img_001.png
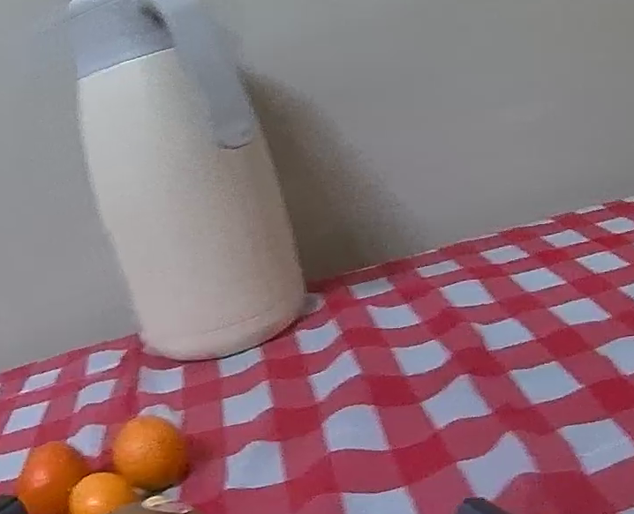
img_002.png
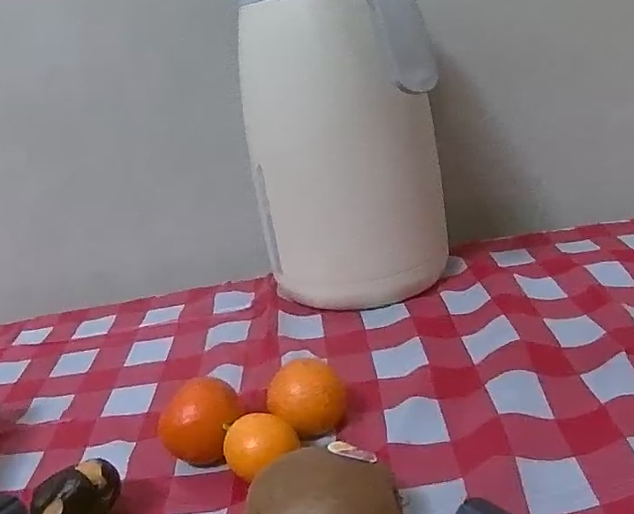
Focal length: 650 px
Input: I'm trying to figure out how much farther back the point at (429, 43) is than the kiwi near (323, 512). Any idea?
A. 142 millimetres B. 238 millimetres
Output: A
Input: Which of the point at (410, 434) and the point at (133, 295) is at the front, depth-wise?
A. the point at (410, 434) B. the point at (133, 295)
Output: A
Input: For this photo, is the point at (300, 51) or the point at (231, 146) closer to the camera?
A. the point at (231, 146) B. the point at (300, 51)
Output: B
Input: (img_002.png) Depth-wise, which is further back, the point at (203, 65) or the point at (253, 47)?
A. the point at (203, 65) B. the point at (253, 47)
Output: A
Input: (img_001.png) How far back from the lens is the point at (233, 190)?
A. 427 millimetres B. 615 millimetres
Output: A
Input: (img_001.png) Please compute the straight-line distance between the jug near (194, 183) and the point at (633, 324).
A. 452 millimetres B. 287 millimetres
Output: B
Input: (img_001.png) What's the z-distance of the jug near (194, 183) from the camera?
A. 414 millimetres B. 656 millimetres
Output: A
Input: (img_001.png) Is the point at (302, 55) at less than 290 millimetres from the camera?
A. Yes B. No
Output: B
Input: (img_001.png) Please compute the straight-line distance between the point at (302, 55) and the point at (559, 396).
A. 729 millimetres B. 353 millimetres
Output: B
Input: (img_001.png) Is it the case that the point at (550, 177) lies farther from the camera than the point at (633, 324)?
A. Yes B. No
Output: A
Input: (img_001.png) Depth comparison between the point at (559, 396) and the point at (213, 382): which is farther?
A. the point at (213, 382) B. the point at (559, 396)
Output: A
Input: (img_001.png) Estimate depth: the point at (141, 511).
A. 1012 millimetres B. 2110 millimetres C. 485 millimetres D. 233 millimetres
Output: D
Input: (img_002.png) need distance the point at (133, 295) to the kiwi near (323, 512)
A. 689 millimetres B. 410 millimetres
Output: B
